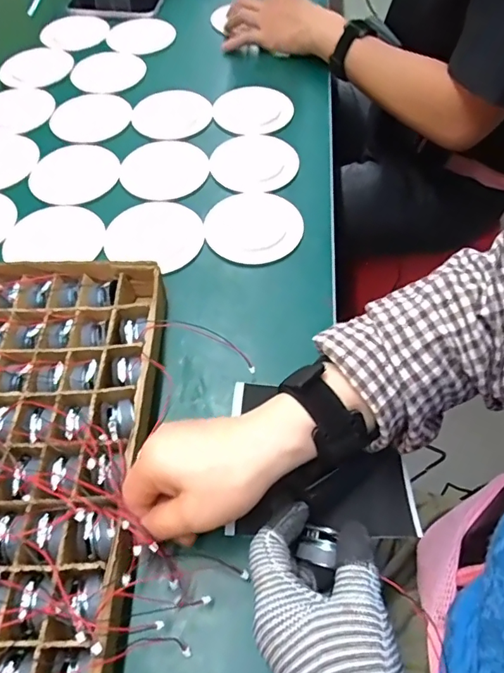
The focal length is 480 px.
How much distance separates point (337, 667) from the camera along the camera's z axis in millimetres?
234

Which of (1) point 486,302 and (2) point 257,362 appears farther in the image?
(2) point 257,362

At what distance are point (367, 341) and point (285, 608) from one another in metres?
0.158

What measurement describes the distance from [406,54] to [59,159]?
1.432 feet

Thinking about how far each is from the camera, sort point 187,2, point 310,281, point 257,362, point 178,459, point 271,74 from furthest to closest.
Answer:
point 187,2 → point 271,74 → point 310,281 → point 257,362 → point 178,459

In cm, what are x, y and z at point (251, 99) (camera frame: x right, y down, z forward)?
(0.0, -31.0, 62.7)

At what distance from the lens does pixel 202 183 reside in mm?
549

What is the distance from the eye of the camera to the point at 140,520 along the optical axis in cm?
30.7

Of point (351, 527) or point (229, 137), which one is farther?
point (229, 137)

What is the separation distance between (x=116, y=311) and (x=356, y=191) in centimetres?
48.5

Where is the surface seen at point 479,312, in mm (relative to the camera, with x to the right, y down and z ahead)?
(136, -14, 286)

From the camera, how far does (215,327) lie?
444mm

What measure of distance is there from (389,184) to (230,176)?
30.0cm

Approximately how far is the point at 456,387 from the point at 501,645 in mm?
140

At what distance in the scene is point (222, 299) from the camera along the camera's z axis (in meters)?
0.463

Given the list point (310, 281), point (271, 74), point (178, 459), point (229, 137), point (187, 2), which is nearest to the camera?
point (178, 459)

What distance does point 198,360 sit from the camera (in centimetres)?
42.3

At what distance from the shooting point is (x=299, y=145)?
57.4cm

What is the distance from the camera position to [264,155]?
1.865ft

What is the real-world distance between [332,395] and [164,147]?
42.5cm

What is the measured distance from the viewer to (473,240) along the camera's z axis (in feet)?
2.683

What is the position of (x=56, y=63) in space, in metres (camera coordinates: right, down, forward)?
(-0.279, -0.389, 0.685)
